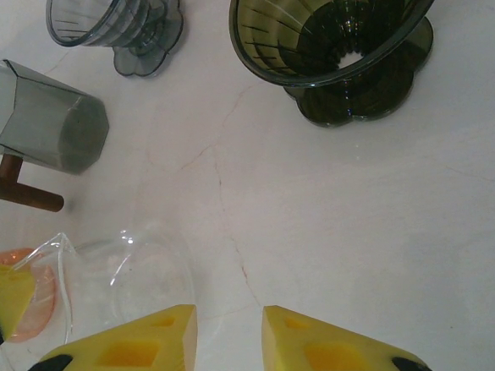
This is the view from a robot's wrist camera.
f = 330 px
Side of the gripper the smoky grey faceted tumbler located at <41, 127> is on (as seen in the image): left
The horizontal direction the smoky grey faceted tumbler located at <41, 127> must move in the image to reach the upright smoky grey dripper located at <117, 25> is right.
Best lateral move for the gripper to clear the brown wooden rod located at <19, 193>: right.
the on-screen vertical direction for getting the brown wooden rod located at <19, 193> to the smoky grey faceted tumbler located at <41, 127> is up
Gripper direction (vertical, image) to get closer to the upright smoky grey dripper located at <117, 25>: up.
